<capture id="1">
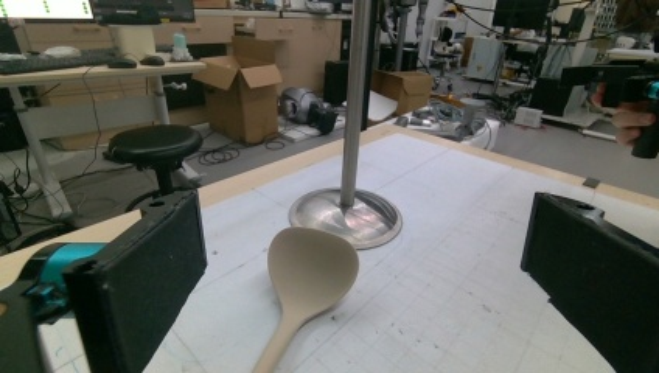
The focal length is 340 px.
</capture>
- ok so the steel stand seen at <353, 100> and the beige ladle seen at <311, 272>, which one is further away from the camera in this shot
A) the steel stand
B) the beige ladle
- A
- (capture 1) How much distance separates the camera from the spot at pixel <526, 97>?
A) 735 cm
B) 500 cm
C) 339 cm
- C
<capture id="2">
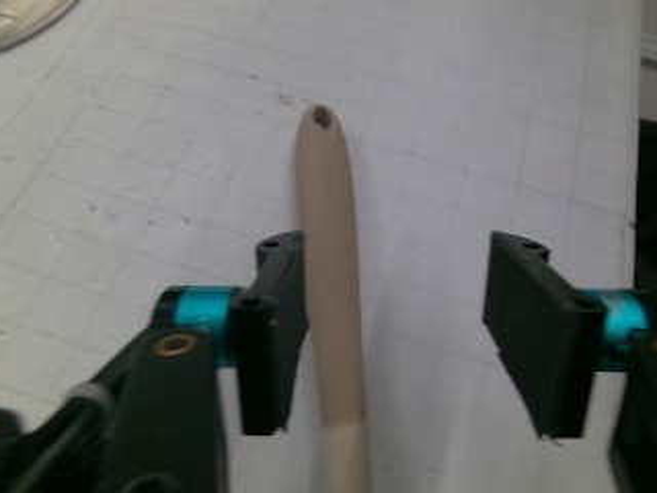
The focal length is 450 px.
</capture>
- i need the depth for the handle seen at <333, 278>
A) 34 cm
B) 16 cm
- B
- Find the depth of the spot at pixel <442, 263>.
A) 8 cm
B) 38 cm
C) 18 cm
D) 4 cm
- C
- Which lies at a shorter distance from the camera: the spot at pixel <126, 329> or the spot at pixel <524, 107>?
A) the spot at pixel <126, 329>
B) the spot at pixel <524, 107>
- A
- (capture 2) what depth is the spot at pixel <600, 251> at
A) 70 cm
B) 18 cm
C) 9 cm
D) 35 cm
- B
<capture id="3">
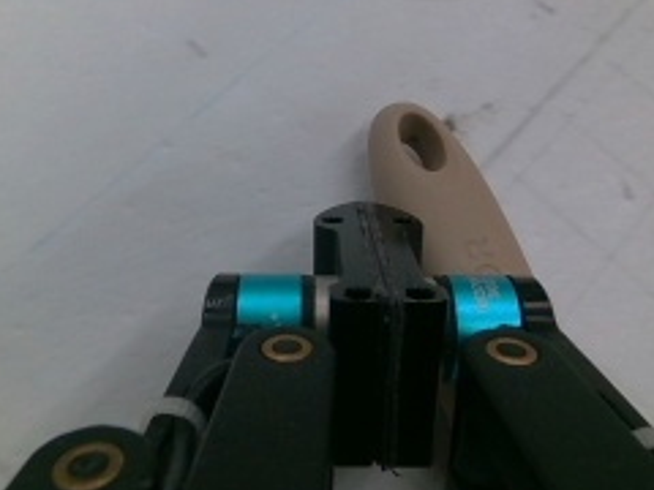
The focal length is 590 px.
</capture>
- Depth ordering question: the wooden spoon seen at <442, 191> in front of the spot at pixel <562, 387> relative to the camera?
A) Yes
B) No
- B
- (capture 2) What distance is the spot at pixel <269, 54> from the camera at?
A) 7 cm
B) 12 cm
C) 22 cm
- C
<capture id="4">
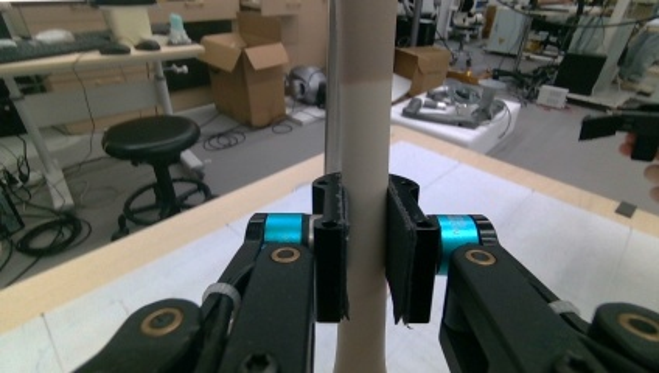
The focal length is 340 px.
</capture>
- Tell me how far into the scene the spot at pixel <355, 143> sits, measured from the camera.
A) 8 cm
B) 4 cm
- A
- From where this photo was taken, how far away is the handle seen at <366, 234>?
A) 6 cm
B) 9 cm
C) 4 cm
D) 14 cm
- B
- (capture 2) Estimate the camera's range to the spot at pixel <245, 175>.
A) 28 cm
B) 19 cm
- B
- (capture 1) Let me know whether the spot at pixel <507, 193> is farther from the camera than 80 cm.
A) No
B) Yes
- A
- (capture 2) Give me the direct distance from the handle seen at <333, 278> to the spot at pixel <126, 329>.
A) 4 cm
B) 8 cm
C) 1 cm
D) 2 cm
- B
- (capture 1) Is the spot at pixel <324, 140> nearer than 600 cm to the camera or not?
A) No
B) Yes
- B
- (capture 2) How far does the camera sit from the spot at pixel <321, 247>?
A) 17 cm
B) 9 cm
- A
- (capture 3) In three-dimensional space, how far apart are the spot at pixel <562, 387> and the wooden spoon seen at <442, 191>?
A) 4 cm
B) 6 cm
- A
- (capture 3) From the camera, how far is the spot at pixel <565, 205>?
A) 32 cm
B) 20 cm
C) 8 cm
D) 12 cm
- D
